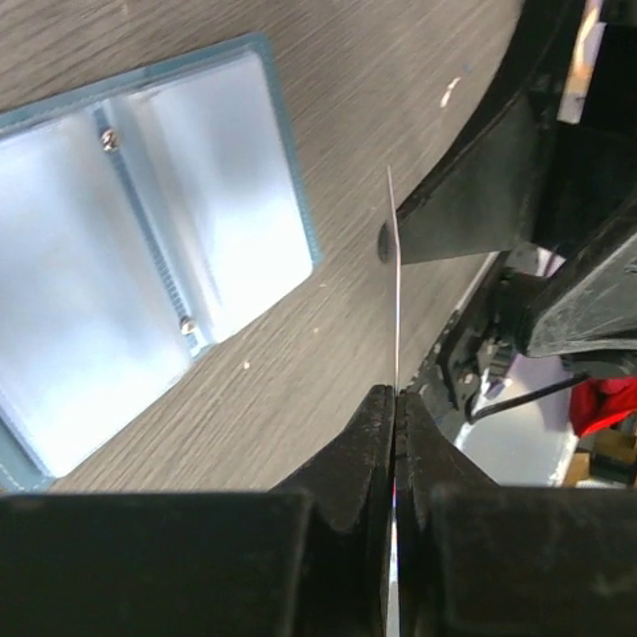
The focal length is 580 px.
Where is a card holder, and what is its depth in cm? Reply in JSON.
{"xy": [74, 238], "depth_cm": 16.9}
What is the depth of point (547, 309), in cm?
14.0
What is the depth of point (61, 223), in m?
0.165
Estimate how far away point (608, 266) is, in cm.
14.4
